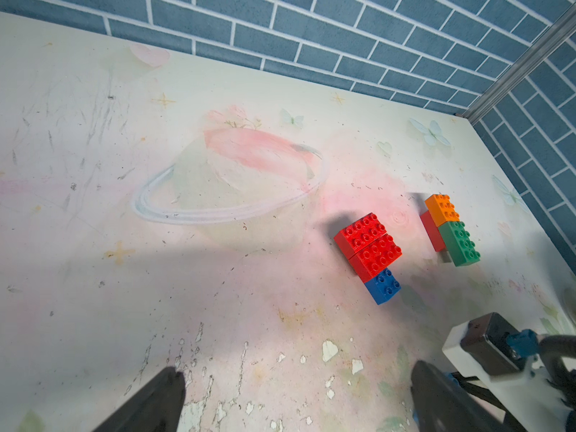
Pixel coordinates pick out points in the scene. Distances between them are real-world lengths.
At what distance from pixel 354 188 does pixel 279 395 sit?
0.281 meters

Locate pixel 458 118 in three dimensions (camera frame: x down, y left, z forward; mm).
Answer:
(-244, -463, 654)

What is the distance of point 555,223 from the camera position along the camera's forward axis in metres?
0.543

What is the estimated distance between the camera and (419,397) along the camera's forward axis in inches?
3.13

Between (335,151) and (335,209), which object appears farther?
(335,151)

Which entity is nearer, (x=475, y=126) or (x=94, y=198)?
(x=94, y=198)

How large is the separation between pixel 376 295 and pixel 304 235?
11.1cm

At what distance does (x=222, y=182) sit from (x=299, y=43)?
1.036ft

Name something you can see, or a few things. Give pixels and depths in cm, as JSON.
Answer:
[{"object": "small blue brick", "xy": [382, 286], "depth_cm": 28.0}]

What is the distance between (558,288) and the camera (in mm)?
440

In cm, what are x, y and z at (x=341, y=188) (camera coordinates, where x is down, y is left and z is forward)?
(-3.8, -8.2, 37.4)

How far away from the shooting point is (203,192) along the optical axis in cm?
29.5

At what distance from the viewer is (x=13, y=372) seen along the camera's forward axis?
0.575 feet

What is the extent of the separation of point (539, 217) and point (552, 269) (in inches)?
6.43

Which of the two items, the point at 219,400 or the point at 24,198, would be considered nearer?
the point at 219,400

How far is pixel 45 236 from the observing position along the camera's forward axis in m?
0.225

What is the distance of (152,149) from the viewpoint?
0.992 feet

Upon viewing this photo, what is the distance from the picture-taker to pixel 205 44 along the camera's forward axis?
0.436m
